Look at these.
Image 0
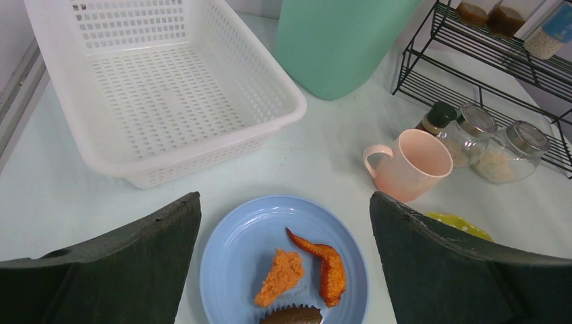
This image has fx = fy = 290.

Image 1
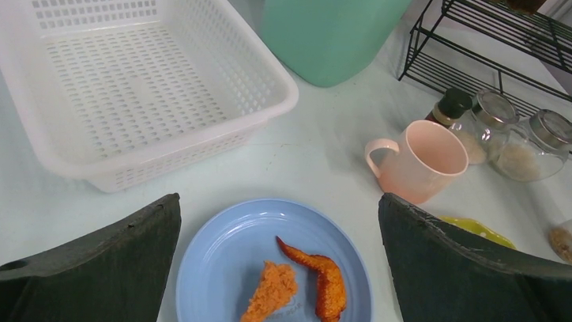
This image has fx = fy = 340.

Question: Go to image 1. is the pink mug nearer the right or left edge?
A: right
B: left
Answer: A

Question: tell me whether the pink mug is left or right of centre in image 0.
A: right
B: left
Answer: A

